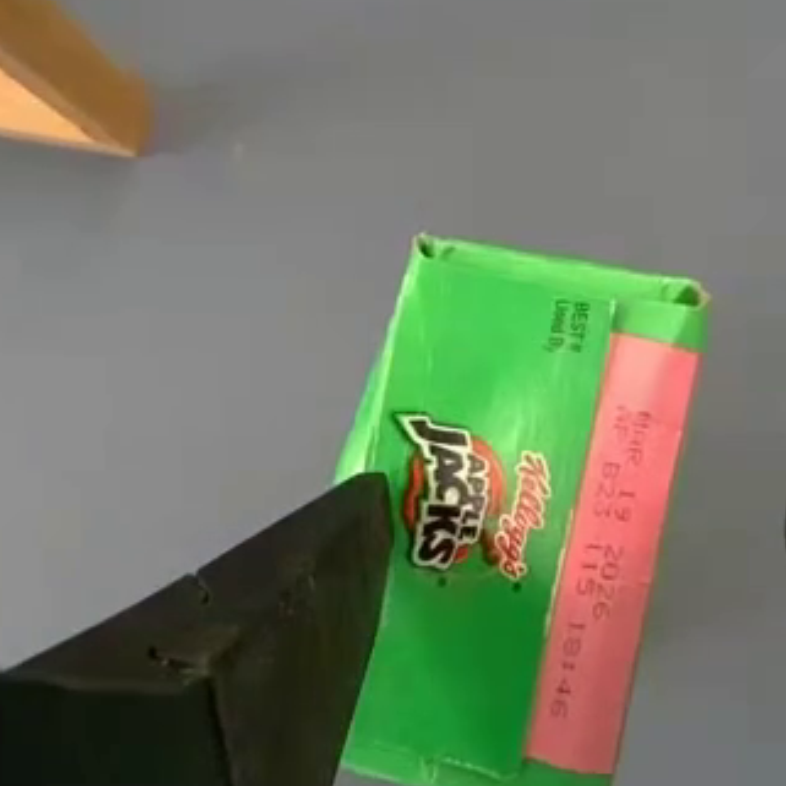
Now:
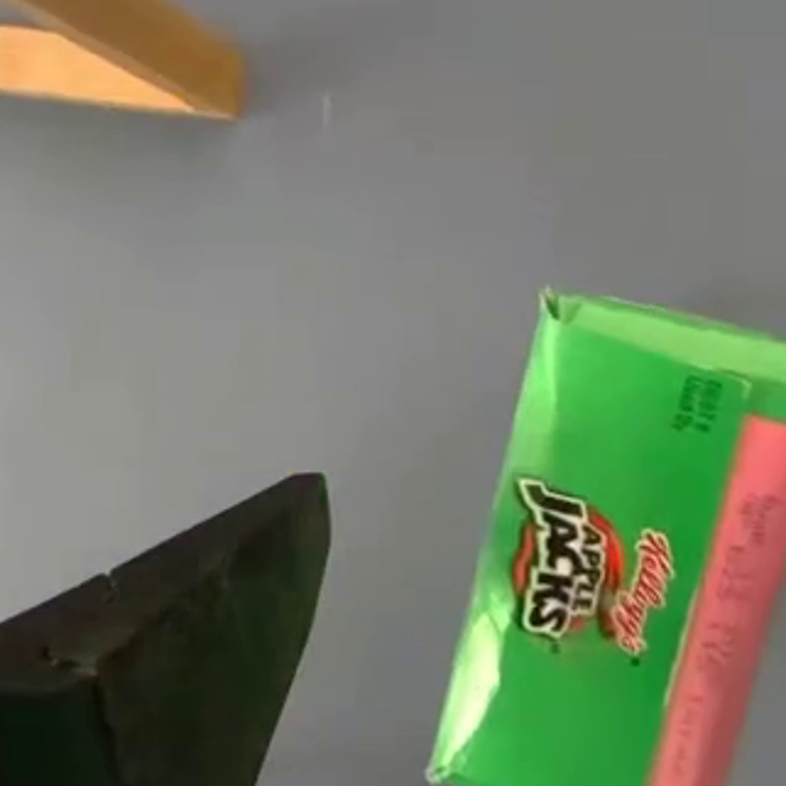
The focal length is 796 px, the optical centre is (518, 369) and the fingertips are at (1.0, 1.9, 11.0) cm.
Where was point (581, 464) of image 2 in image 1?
[462, 394]
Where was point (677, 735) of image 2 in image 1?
[559, 667]
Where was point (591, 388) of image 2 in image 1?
[466, 320]
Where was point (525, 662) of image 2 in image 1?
[413, 597]
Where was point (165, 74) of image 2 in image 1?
[69, 98]
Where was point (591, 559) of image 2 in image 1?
[476, 486]
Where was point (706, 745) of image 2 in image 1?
[592, 680]
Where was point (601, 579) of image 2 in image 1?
[484, 505]
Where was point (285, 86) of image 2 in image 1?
[194, 129]
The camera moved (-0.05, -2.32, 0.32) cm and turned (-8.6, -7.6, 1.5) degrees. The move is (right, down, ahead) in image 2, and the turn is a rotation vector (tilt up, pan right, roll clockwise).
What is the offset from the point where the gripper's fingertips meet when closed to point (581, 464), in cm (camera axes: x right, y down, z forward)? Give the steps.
Same point in image 1: (462, 394)
Lens distortion: small
With the camera's turn undone = (462, 394) rotated by (8.6, 7.6, -1.5) degrees = (567, 274)
Shift in y = 274 - 464 = -190 px
Pixels from centre = 274 - 369 = -95 px
Depth = (focal length * move down - pixels from centre * move ahead) / shift = (796 * (-2.32) - (-95) * 0.32) / (-190) = (-1846.72 - (-30.4)) / (-190) = -1816.32 / (-190) = 9.6 cm
Right of the camera = (x - centre x) * depth / focal length = (581 - 518) * 9.6 / 796 = 0.8 cm
Down from the camera = (y - centre y) * depth / focal length = (464 - 369) * 9.6 / 796 = 1.1 cm
Offset = (right, down, depth) - fingertips = (0.8, 1.1, 9.6) - (1.0, 1.9, 11.0) = (-0.2, -0.8, -1.4) cm
Would closing now pinch that exact spot? maybe
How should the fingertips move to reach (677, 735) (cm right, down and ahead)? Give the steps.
Same point in image 1: (559, 667)
Lens distortion: small
With the camera's turn undone = (559, 667) rotated by (8.6, 7.6, -1.5) degrees = (668, 538)
Shift in y = 538 - 735 = -197 px
Pixels from centre = 538 - 369 = 169 px
Depth = (focal length * move down - pixels from centre * move ahead) / shift = (796 * (-2.32) - 169 * 0.32) / (-197) = (-1846.72 - 54.08) / (-197) = -1900.8 / (-197) = 9.6 cm
Right of the camera = (x - centre x) * depth / focal length = (677 - 518) * 9.6 / 796 = 1.9 cm
Down from the camera = (y - centre y) * depth / focal length = (735 - 369) * 9.6 / 796 = 4.4 cm
Offset = (right, down, depth) - fingertips = (1.9, 4.4, 9.6) - (1.0, 1.9, 11.0) = (0.9, 2.5, -1.4) cm
Would closing now pinch that exact spot? no
